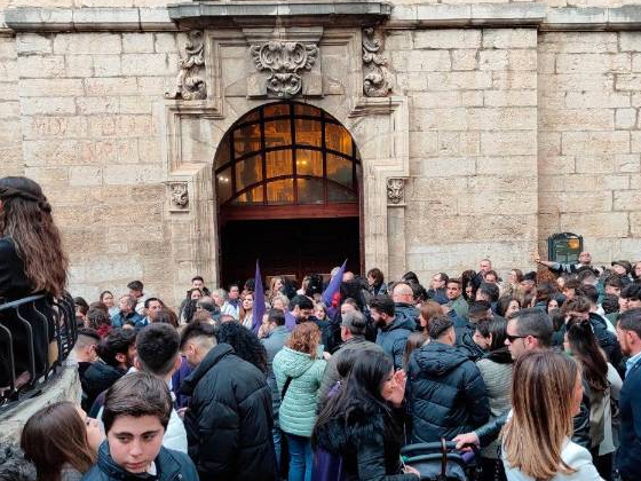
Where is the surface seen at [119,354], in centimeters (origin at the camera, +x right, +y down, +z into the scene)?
(-141, 80, 484)

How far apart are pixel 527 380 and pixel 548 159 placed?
9.00 m

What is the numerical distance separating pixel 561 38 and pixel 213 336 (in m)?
8.85

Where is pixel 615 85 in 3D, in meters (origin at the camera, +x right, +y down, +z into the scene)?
(4.93, -2.60, 10.95)

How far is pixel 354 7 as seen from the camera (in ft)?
33.8

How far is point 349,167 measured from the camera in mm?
12059

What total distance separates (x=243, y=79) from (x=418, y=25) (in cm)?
290

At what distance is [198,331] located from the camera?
448 cm

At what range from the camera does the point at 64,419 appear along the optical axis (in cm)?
286

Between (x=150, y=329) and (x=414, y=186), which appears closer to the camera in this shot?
(x=150, y=329)

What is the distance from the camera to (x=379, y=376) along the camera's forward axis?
3.56 metres

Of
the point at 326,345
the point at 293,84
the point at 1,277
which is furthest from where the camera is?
the point at 293,84

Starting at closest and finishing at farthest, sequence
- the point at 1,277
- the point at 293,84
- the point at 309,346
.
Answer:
the point at 1,277 < the point at 309,346 < the point at 293,84

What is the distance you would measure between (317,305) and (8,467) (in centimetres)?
556

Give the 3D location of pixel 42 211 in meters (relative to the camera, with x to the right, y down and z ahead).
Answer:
(-1.60, -0.17, 3.99)

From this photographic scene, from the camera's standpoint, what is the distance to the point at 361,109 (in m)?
10.8

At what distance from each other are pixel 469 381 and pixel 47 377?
2626 millimetres

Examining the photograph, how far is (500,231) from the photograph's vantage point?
1083 centimetres

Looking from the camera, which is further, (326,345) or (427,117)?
(427,117)

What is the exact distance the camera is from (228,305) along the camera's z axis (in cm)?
911

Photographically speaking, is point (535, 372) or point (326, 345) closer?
point (535, 372)

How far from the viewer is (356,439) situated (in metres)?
3.42

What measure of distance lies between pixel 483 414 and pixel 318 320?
3089 millimetres
